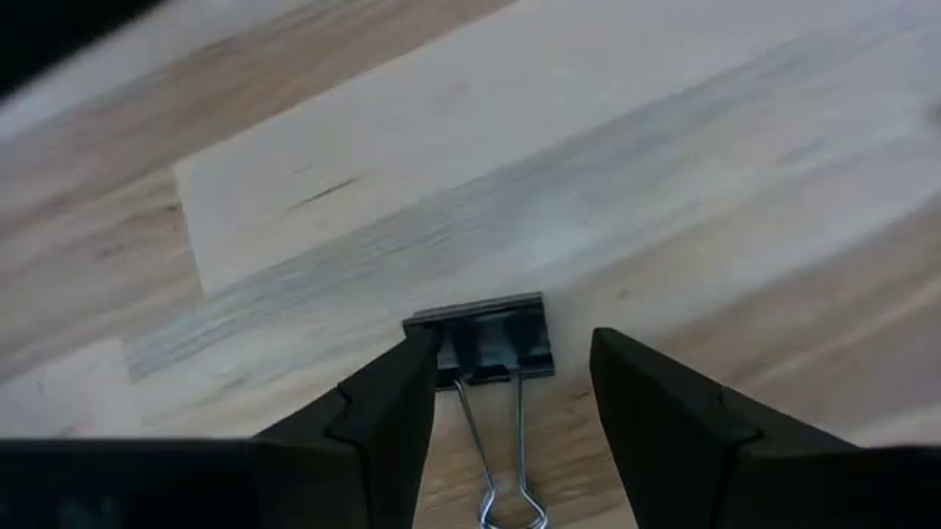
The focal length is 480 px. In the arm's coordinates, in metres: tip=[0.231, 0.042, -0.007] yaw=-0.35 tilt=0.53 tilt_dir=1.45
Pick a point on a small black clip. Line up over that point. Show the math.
Small black clip: pixel (478, 335)
Where the gripper would land: (519, 352)
Gap right in the picture: about -0.010 m
Gap up in the picture: about 0.004 m
Picture right, in the arm's axes = (cos(yaw), sin(yaw)) = (cos(-0.35), sin(-0.35)) = (0.939, -0.343)
Picture up, in the arm's axes = (-sin(yaw), cos(yaw)) = (0.343, 0.939)
Move = gap right * picture right + gap up * picture up = -0.010 * (0.939, -0.343) + 0.004 * (0.343, 0.939) = (-0.008, 0.007) m
Target = tip + move = (0.231, 0.042) + (-0.008, 0.007) = (0.223, 0.049) m
Length of the move = sqrt((-0.008)^2 + 0.007^2) = 0.011 m
Lined up already (within 0.02 m)? 0.011 < 0.02, so yes
